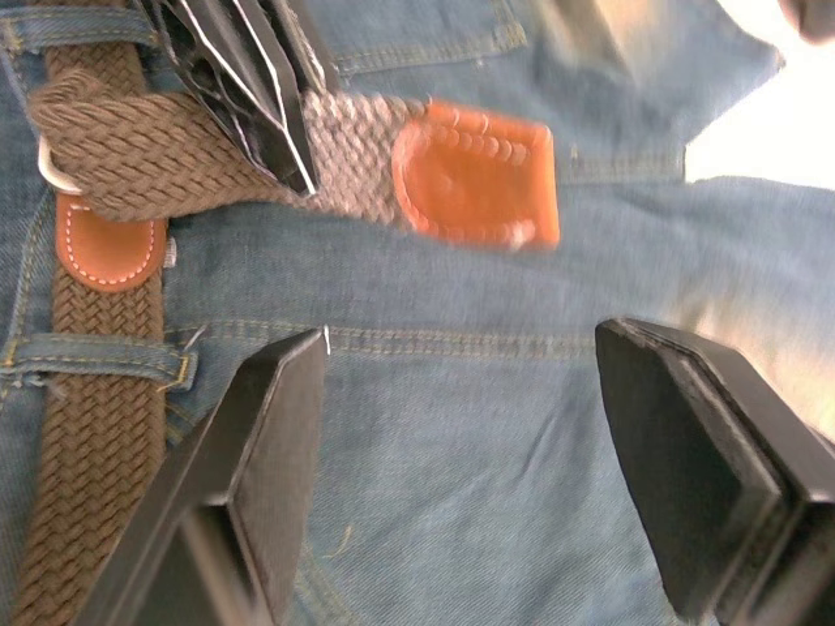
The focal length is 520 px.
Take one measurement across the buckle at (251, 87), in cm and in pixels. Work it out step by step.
Actual size ~ 3.6 cm
Edge pixels: (208, 109), (325, 52)
Size in pixels = sqrt((325 - 208)**2 + (109 - 52)**2) = 130 px
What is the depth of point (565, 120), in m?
0.271
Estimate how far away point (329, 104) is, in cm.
13.5
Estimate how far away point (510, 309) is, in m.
0.228
